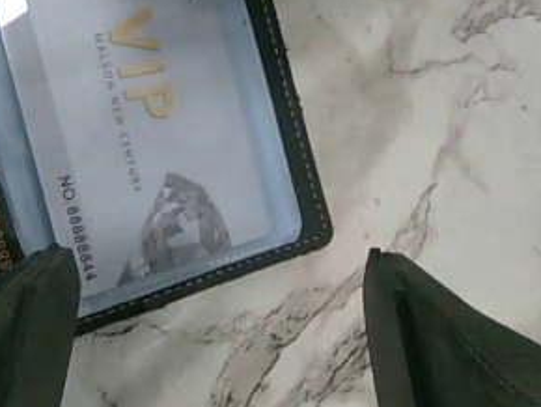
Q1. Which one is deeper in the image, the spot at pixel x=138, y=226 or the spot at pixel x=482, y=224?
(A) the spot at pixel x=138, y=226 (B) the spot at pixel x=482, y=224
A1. B

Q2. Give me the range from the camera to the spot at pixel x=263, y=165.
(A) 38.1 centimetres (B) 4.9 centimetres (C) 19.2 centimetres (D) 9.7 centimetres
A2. C

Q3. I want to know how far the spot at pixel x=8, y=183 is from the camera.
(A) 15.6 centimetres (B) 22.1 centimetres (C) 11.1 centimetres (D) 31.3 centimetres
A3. A

